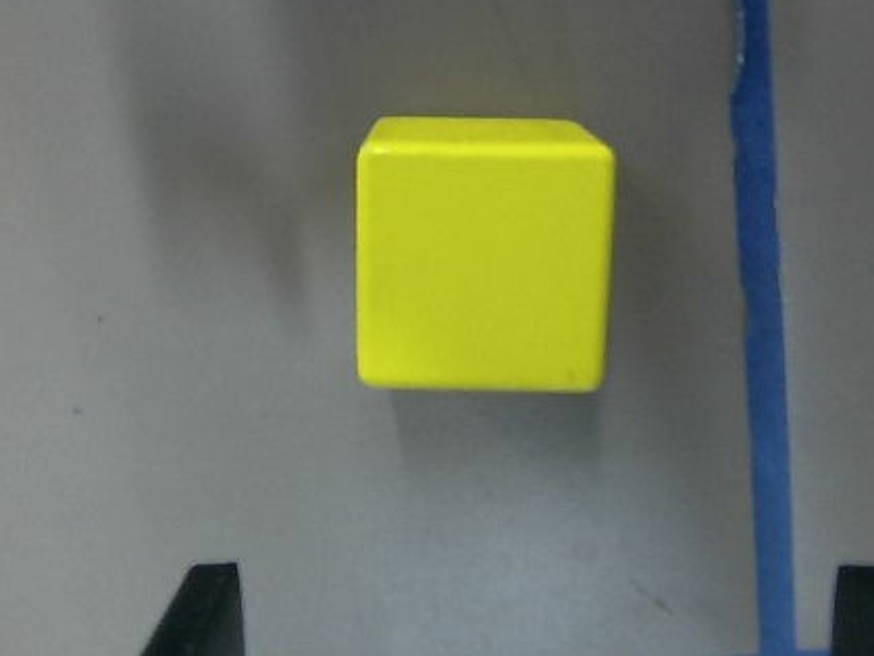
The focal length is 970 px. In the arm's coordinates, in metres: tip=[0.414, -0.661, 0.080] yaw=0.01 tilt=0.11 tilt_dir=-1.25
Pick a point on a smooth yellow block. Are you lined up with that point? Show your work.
Smooth yellow block: at (483, 213)
Spot straight below the gripper: (502, 403)
Offset right in the image ≈ -0.004 m
Offset up in the image ≈ 0.040 m
Image right, in the arm's axes = (cos(yaw), sin(yaw)) = (cos(0.01), sin(0.01)) = (1.000, 0.010)
Image up, in the arm's axes = (-sin(yaw), cos(yaw)) = (-0.010, 1.000)
Move = offset right × image right + offset up × image up = -0.004 × (1.000, 0.010) + 0.040 × (-0.010, 1.000) = (-0.004, 0.040) m
Target = tip + move = (0.414, -0.661) + (-0.004, 0.040) = (0.410, -0.621) m
Distance to move = √((-0.004)² + 0.040²) = 0.040 m
Lined up (within 0.02 m)? 0.040 ≥ 0.02, so no
